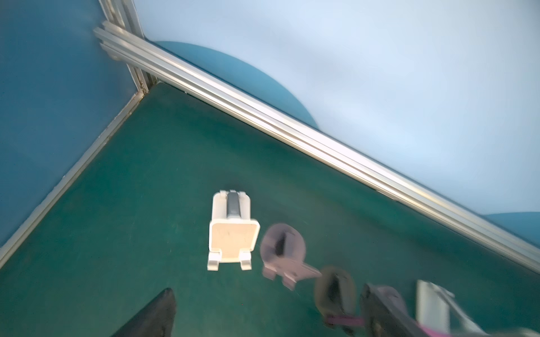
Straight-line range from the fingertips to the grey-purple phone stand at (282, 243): 256 millimeters.
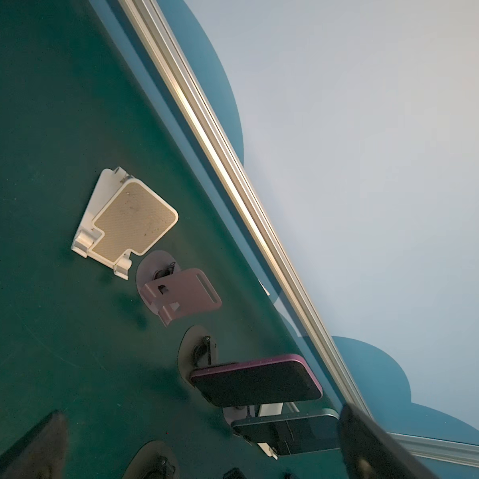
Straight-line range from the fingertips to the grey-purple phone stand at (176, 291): 220 millimeters.
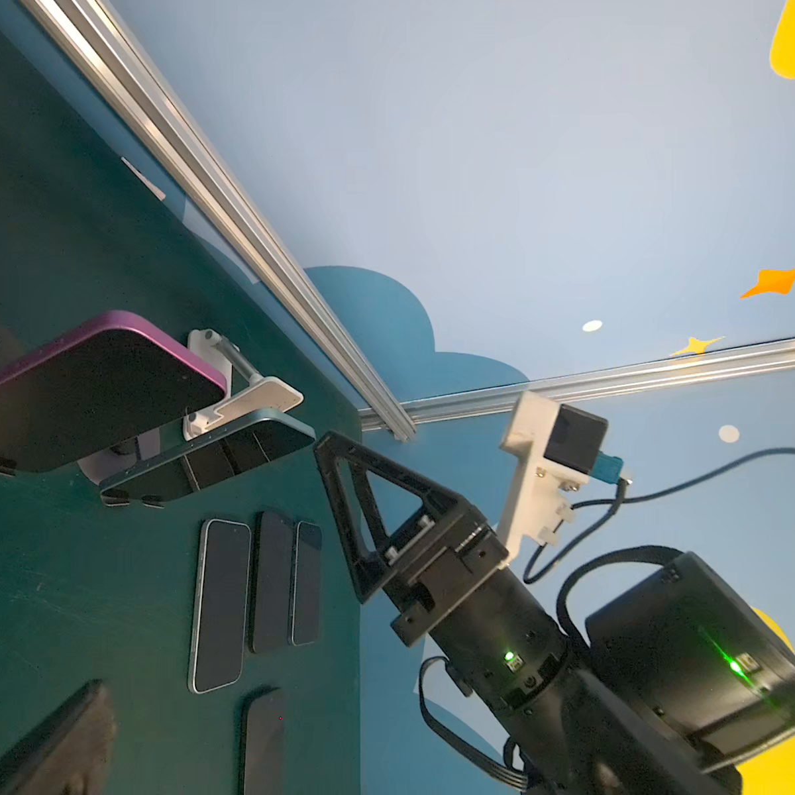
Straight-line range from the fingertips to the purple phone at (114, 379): 157 millimeters.
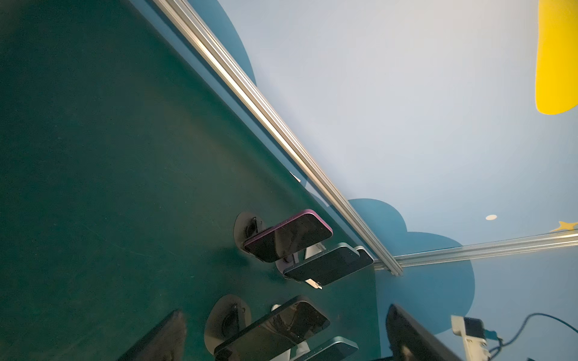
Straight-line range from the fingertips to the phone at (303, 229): 218 millimeters.
